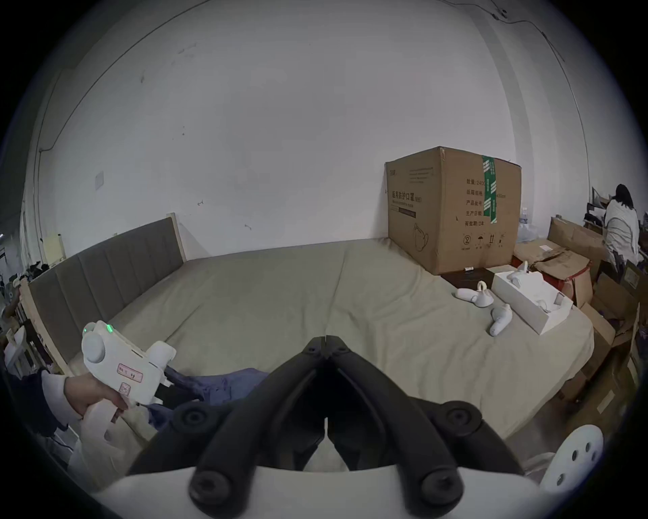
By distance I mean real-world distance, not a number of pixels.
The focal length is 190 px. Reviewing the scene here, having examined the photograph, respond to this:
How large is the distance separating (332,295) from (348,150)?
2.977 feet

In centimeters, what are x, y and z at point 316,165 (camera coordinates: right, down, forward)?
(-4.4, -58.0, 108.4)

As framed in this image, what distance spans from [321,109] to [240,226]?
3.029 feet

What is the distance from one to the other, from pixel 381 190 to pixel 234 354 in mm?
1169

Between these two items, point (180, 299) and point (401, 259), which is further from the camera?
point (401, 259)

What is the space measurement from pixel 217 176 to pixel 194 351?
110.0 cm

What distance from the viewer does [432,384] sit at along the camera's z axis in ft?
0.924

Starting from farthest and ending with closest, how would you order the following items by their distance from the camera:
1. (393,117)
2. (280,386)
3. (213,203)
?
(213,203), (393,117), (280,386)

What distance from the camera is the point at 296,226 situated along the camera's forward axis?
1.216 meters

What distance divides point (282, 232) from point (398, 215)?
0.731m

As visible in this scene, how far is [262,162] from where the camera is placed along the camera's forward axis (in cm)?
106.1

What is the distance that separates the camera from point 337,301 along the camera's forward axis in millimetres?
589

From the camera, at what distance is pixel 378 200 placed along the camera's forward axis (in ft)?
3.852

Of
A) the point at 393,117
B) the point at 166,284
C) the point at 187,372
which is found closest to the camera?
the point at 187,372

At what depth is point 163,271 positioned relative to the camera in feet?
3.160

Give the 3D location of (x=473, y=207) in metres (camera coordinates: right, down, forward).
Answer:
(0.588, -0.204, 0.589)

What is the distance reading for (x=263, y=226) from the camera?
120.6 cm

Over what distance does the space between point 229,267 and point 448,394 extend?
3.540ft

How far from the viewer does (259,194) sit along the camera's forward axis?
113.2 cm

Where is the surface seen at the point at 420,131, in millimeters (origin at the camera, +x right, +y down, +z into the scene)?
(647, -859, 989)

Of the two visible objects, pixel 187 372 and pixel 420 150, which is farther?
pixel 420 150

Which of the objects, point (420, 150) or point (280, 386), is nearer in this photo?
point (280, 386)

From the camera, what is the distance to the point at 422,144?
102.8 cm
